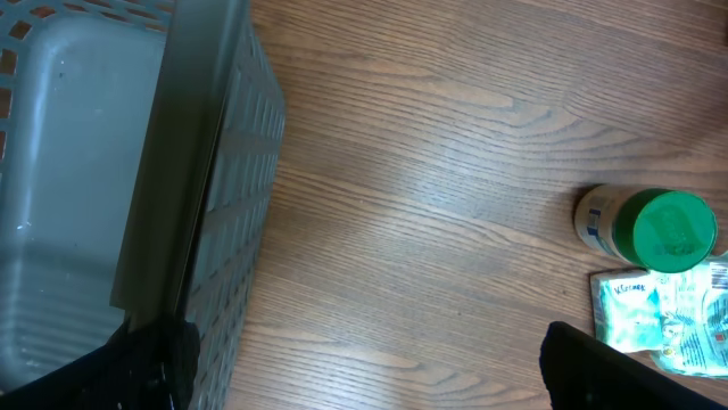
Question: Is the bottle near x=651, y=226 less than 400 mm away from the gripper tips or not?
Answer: yep

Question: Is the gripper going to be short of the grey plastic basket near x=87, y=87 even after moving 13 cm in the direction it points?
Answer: yep

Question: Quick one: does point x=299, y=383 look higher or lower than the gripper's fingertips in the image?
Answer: In the image, point x=299, y=383 appears lower than the gripper's fingertips.

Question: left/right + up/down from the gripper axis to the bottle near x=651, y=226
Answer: It's 0.22 m to the right and 0.07 m down.

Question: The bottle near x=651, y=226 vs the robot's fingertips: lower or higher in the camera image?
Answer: In the camera image, the bottle near x=651, y=226 appears higher than the robot's fingertips.

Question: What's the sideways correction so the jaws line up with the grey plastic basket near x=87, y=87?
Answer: Probably 0.27 m to the left.

